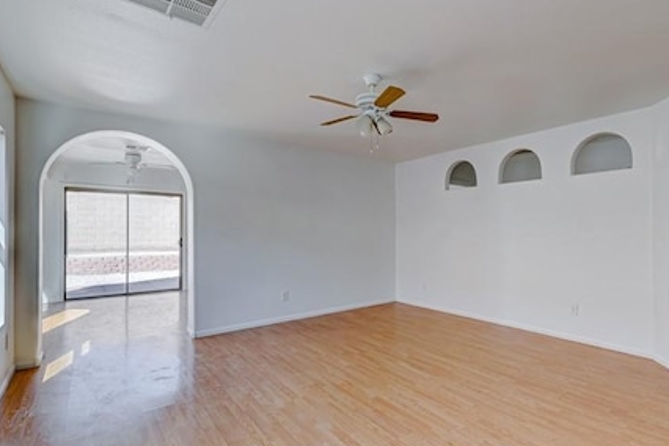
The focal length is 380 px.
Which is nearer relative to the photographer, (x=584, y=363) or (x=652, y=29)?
(x=652, y=29)

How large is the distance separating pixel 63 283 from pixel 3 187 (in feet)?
16.5

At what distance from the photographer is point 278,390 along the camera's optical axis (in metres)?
3.18

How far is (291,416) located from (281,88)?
2.60 meters

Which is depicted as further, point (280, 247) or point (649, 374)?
point (280, 247)

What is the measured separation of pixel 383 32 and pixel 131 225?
7.71 meters

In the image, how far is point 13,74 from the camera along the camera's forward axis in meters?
3.48

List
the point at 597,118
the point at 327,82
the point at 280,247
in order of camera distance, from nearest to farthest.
the point at 327,82 → the point at 597,118 → the point at 280,247

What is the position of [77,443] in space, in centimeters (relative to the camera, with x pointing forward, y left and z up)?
(256, 152, -135)

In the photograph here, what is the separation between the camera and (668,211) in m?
3.06

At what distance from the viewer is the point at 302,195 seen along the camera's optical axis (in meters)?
5.76

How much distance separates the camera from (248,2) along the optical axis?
2.18m

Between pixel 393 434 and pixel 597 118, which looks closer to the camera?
pixel 393 434

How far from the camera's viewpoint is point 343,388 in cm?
313

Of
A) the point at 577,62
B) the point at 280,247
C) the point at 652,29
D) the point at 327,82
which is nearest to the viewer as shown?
the point at 652,29

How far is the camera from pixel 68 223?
8096 millimetres

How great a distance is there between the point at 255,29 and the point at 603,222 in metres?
3.81

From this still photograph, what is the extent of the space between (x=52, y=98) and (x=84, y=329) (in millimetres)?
3060

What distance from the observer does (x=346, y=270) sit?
620cm

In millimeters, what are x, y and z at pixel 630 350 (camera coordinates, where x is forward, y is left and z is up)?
(3448, -3033, -1312)

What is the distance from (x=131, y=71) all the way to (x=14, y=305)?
2.41 m

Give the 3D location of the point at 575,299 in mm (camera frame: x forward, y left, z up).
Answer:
(3998, -2785, -880)

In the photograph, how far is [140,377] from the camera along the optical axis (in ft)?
12.0
